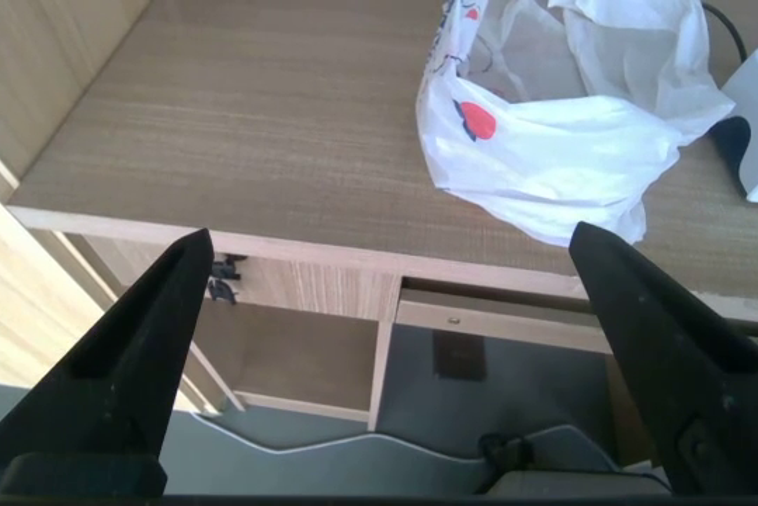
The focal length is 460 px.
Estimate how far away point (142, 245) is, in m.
0.378
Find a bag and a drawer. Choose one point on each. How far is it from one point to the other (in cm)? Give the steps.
Bag: pixel (586, 127), depth ~ 24.1 cm
Drawer: pixel (288, 286), depth ~ 40.5 cm
Difference in the image plane ~ 19.9 cm
Depth difference = 40.5 - 24.1 = 16.4 cm
Total distance = sqrt(difference in the image plane**2 + depth difference**2) = sqrt(19.9**2 + 16.4**2) = 25.8 cm
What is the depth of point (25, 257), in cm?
42.1
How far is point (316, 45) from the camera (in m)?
0.453
